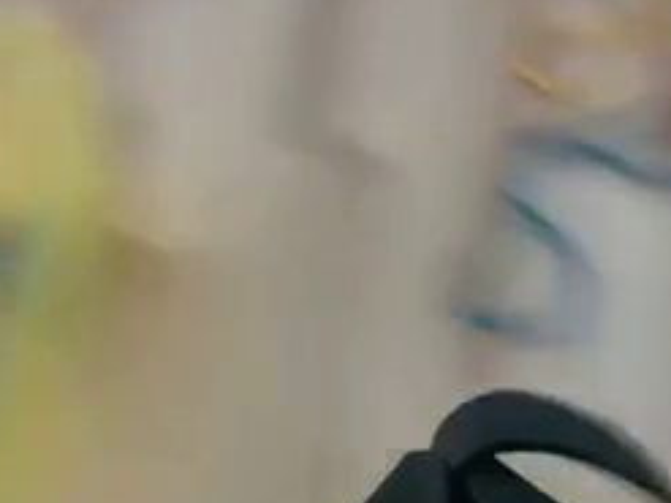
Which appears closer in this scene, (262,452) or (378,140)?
(262,452)

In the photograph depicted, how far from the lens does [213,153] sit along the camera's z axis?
32.7 cm

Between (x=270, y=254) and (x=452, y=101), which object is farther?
(x=452, y=101)

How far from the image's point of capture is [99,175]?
32.6 centimetres

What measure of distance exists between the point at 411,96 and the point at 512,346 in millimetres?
108

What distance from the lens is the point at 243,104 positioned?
33.7cm

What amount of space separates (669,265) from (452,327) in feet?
0.242

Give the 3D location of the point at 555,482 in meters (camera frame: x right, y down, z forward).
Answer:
(0.064, 0.067, 0.249)

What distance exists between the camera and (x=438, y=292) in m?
0.286

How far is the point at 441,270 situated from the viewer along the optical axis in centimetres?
29.0

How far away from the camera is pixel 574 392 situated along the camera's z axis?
261 millimetres

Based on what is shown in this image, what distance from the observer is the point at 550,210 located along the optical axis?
29.8 cm

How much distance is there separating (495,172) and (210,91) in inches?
4.48

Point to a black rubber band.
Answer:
(596, 460)

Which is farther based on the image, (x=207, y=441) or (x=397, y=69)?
(x=397, y=69)

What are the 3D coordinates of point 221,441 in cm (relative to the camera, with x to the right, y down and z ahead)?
(-3.5, 5.8, 26.6)

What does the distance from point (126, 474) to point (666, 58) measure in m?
0.240

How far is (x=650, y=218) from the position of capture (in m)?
0.291
